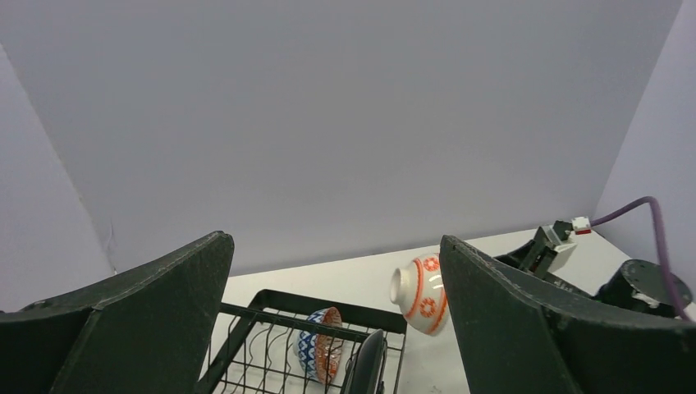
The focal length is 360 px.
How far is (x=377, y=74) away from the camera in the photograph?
0.645 meters

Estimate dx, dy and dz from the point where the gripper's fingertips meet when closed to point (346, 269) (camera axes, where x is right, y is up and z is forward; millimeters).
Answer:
(7, -140, 672)

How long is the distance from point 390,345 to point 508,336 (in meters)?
0.608

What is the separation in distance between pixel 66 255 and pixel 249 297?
1.084ft

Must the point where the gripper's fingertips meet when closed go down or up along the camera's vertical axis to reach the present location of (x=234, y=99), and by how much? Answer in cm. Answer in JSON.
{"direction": "up", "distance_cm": 19.4}

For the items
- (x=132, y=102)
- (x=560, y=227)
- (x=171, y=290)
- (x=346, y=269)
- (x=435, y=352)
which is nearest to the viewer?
(x=171, y=290)

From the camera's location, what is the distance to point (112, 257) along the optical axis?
0.725 meters

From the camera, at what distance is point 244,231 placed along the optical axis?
76.3 cm

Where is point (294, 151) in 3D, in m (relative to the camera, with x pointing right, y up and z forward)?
(-0.100, 0.097, 0.690)

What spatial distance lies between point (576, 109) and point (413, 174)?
15.42 inches

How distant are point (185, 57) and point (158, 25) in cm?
5.6

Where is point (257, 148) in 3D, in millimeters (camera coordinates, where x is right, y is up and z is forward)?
(-168, 99, 671)

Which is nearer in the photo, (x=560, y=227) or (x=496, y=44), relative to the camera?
(x=560, y=227)

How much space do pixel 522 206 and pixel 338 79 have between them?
1.892 feet

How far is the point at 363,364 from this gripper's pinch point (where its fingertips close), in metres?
0.152

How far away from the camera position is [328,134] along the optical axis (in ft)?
2.250

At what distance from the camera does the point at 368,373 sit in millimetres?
251

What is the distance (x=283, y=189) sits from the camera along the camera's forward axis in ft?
2.388

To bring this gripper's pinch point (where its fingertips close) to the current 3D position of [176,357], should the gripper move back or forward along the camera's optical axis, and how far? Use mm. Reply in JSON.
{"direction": "back", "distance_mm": 46}

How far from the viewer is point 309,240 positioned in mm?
811

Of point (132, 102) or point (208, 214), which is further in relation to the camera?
point (208, 214)

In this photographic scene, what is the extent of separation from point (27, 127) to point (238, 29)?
35.2 centimetres

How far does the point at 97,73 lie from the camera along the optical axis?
1.802 feet

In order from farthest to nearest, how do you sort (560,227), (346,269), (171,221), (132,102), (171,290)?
(346,269), (171,221), (132,102), (560,227), (171,290)

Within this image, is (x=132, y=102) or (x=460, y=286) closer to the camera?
(x=460, y=286)

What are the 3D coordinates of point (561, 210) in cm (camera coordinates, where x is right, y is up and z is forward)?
(57.3, -2.4, 93.6)

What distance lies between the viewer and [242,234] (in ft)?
2.503
